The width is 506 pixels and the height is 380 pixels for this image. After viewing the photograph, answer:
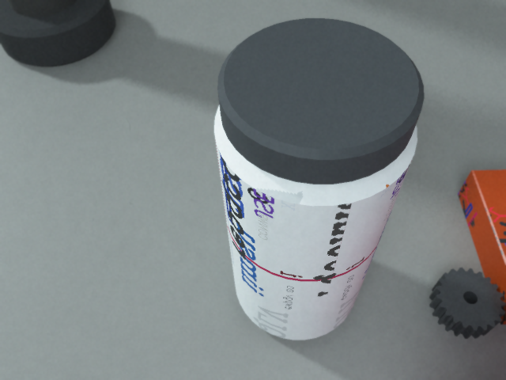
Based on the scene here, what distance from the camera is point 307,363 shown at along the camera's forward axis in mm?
234

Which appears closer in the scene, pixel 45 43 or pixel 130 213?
pixel 130 213

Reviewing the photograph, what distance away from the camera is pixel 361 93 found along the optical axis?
0.438 feet

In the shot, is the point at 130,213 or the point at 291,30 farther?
the point at 130,213

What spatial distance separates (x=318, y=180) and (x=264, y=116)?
2.3 cm

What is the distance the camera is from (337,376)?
9.08 inches

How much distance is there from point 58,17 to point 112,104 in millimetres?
82

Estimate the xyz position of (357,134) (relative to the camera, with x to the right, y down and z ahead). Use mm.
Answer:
(28, -15, 124)

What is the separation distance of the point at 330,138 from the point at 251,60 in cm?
3.9

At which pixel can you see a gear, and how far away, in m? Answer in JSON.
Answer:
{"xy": [462, 313], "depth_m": 0.234}

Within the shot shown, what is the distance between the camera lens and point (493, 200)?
0.847 feet

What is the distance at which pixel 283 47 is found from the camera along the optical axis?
147 mm

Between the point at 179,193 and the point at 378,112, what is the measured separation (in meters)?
0.190

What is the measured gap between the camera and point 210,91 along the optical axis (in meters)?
0.353

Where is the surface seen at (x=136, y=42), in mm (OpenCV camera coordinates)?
(-99, -125, 391)

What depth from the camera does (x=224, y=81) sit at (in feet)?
0.452

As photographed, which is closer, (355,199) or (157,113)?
(355,199)

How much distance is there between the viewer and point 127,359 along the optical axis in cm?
23.8
